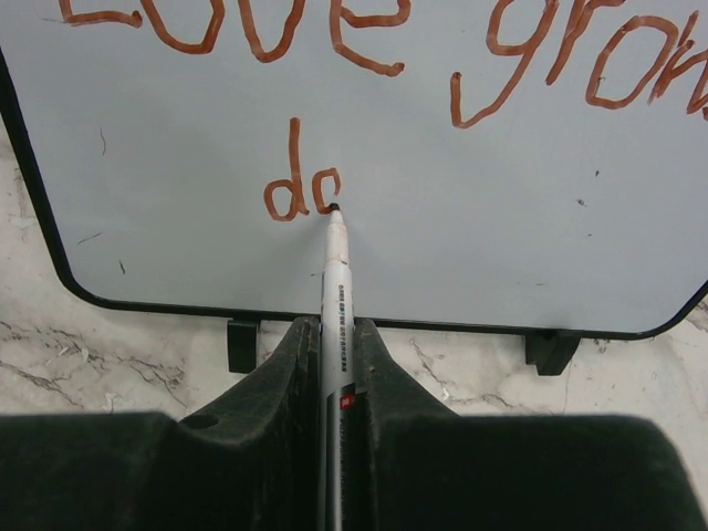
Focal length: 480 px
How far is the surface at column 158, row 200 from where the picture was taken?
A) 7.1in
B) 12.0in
A
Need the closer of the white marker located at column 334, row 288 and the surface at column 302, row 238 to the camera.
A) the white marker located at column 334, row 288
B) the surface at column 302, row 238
A
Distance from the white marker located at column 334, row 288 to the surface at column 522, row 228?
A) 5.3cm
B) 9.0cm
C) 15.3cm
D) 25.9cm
B
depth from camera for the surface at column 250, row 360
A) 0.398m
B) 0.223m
B
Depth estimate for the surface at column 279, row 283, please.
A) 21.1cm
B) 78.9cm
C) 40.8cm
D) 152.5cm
A
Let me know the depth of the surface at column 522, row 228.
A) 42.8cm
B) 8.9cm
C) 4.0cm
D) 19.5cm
D
